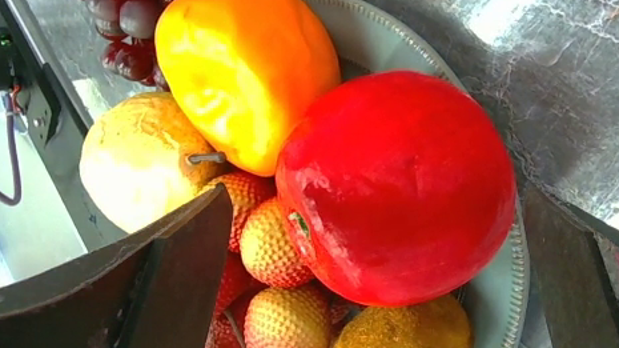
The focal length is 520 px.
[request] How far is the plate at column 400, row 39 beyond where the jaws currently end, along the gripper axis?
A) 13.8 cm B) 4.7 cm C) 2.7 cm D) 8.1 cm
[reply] D)
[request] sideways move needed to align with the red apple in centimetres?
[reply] 0.9 cm right
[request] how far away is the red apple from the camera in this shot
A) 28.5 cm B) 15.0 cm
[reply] B)
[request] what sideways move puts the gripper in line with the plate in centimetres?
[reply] 0.9 cm right
